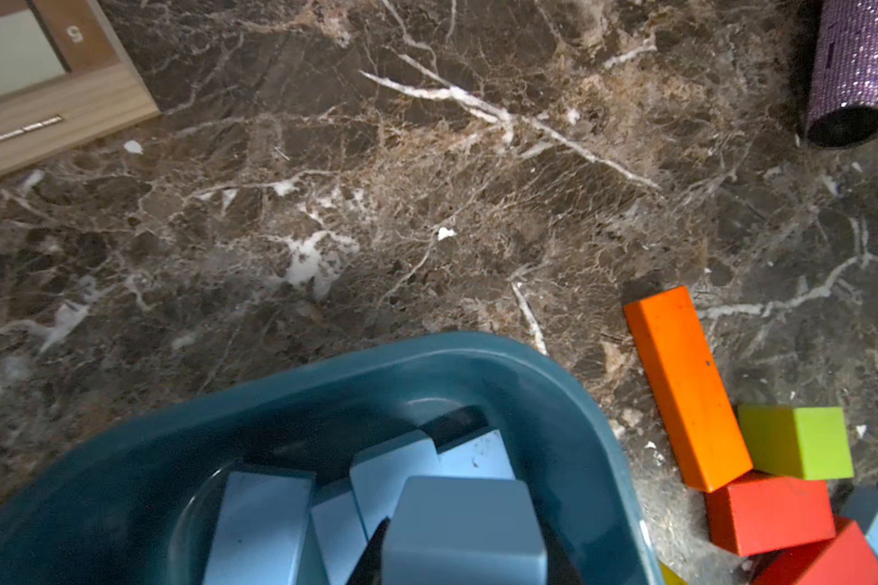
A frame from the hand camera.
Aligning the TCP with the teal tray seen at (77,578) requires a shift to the left.
